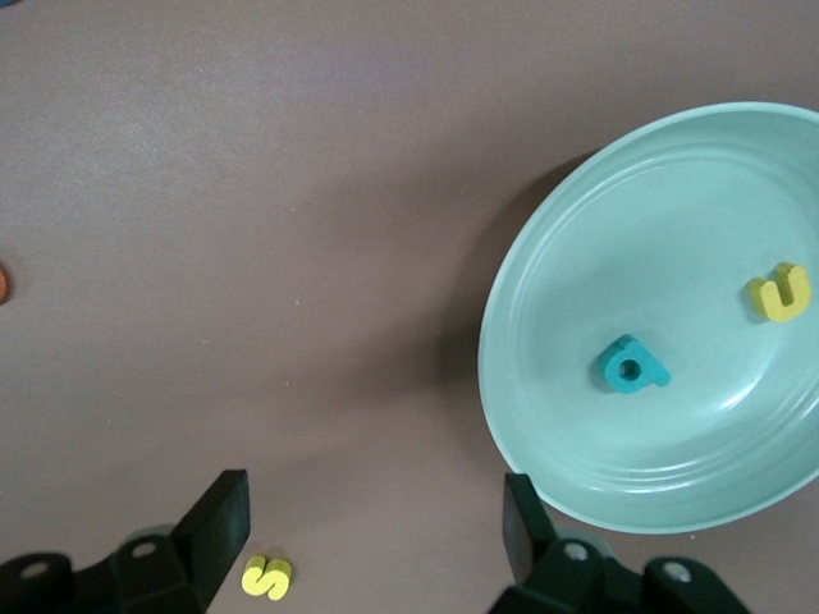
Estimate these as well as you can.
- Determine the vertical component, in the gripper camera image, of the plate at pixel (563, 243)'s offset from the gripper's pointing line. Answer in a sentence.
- That's 8.2 cm up, gripper frame.
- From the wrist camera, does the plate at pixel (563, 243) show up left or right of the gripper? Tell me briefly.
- Going by the photo, right.
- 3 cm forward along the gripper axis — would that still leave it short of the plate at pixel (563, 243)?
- Yes
